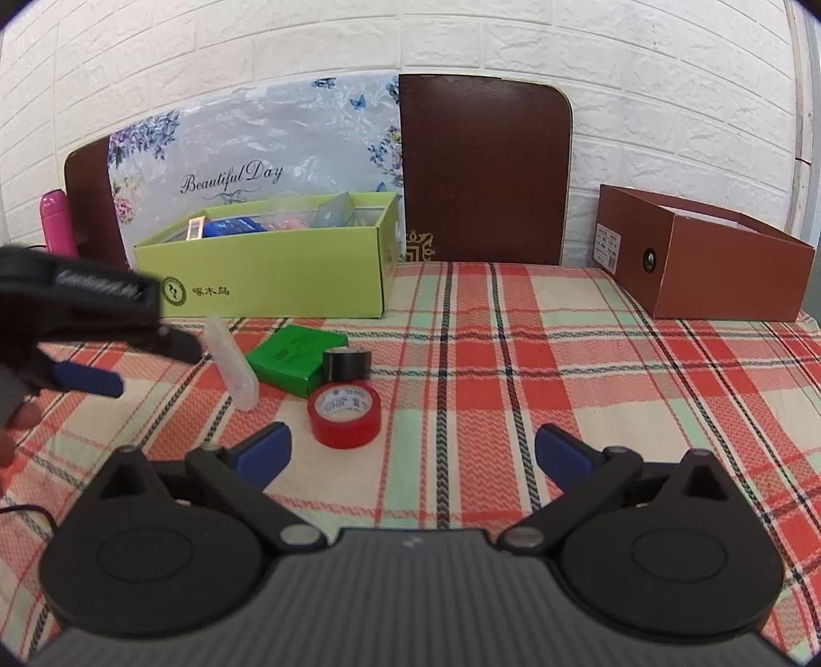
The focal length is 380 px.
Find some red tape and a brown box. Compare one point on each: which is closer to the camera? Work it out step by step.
Red tape: pixel (346, 411), depth ≈ 23.1 cm
Brown box: pixel (691, 260), depth ≈ 30.0 cm
Comparison: 23.1 < 30.0
Closer to the camera: red tape
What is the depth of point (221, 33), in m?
0.370
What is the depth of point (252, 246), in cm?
32.4
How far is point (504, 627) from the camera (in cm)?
3.7
